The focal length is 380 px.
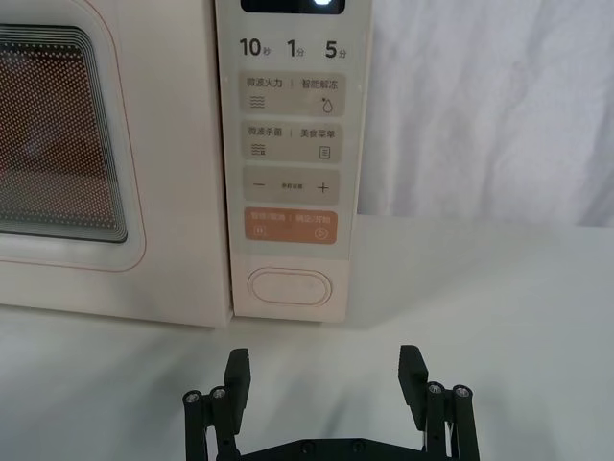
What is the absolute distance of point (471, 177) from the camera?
542 mm

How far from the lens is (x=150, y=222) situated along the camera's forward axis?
247 millimetres

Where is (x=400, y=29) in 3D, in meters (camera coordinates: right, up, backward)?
(0.117, 0.254, -0.467)

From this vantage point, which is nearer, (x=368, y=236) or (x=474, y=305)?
(x=474, y=305)

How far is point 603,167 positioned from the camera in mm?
520

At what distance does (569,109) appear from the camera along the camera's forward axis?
0.49 metres

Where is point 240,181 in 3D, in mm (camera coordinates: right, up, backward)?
(-40, 31, -229)

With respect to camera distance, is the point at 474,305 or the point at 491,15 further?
the point at 491,15

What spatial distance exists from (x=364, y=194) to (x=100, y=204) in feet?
1.27

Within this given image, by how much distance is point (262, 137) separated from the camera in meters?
0.22

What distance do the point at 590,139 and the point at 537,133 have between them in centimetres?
7.0

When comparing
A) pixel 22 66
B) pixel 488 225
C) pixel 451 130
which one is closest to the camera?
pixel 22 66

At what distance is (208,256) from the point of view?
25.4 centimetres

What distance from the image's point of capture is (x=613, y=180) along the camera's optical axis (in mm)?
525

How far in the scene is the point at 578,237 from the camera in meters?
0.46

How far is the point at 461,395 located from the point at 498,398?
4.60 inches

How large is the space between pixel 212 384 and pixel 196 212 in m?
0.11

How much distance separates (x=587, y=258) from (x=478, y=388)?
0.27 meters

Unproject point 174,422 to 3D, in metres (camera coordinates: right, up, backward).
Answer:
(-0.074, -0.106, -0.211)

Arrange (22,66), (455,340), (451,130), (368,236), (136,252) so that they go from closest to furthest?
(22,66), (136,252), (455,340), (368,236), (451,130)

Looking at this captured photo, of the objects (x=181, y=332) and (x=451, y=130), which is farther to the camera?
(x=451, y=130)

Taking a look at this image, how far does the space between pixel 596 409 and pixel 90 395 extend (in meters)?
0.31

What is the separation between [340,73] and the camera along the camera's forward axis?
20.0 cm
